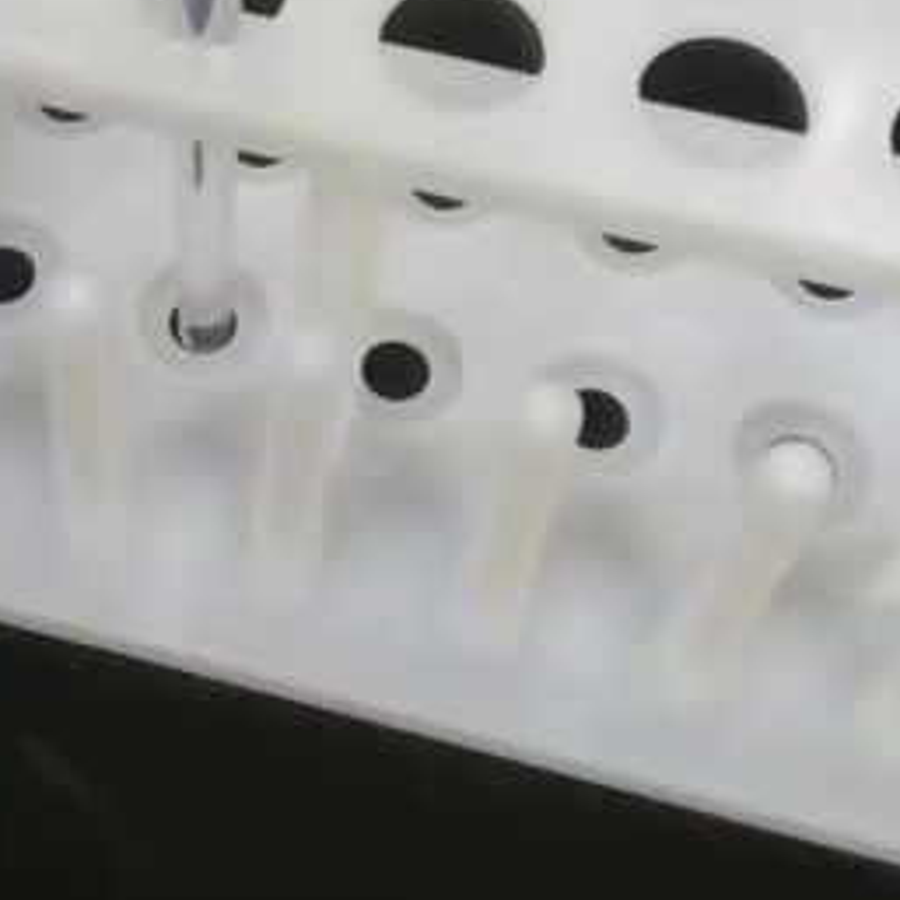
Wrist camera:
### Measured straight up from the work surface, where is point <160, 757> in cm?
0.0

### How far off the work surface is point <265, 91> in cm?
8.8

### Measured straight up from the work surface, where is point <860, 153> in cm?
8.9

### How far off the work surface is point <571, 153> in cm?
8.9

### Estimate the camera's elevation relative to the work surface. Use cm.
28.0

